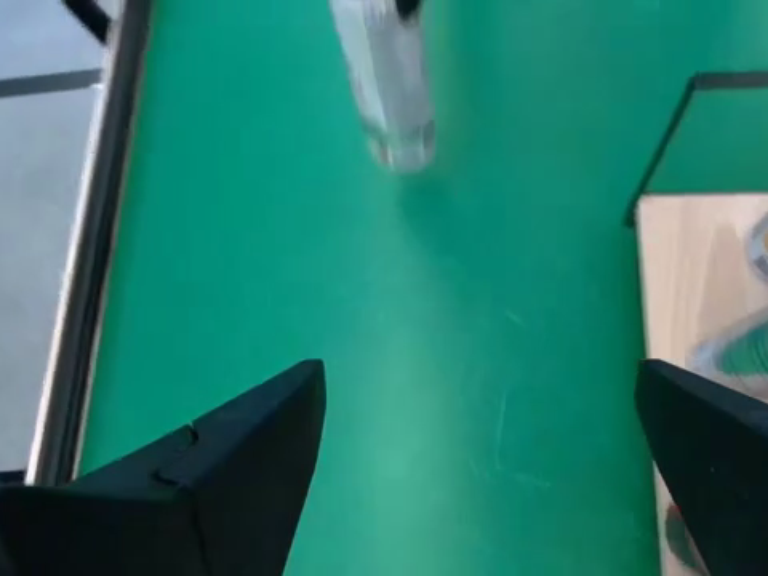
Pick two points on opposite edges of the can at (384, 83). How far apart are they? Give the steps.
True size ≈ 5.1 cm
Edge pixels: (353, 88), (424, 78)
Apparent size = √((424 - 353)² + (88 - 78)²) = 72 px
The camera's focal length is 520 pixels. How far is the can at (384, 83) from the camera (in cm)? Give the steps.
Distance = focal length × true size / apparent size = 520 × 5.1 / 72 = 36.8 cm
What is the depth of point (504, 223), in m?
0.464
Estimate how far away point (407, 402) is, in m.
0.426
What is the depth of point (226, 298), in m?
0.476
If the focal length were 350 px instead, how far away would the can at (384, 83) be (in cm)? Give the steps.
Distance = focal length × true size / apparent size = 350 × 5.1 / 72 = 24.8 cm
